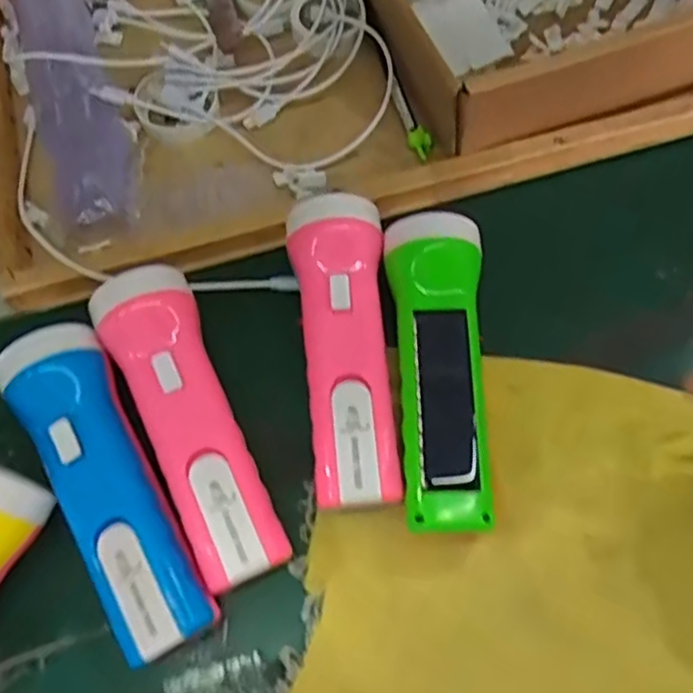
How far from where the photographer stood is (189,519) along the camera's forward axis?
1.058 ft

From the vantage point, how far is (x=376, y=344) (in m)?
0.35

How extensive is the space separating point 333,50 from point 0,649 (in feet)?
1.30

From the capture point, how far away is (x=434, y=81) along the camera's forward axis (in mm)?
397

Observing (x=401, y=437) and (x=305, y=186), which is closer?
(x=401, y=437)

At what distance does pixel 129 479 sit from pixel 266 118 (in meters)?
0.25

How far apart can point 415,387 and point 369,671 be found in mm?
135

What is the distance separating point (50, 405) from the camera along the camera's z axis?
1.111 ft

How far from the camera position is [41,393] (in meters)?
0.34

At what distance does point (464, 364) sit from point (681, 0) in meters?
0.32

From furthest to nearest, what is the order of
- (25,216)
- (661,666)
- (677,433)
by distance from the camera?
1. (25,216)
2. (677,433)
3. (661,666)

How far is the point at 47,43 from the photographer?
44.6 centimetres

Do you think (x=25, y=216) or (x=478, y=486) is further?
(x=25, y=216)

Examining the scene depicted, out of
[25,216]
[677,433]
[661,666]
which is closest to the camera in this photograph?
[661,666]

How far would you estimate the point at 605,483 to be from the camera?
0.35 m

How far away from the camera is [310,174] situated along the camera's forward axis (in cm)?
42.6

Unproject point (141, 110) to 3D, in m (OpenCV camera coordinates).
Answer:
(-0.131, -0.151, 0.441)

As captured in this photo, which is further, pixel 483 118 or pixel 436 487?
pixel 483 118

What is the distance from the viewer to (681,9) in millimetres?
472

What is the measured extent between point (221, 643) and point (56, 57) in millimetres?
360

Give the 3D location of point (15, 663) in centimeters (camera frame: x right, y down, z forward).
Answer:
(-15.7, 15.1, 32.8)

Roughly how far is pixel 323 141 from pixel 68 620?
1.040 feet

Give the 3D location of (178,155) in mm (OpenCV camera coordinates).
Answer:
(-109, -124, 446)
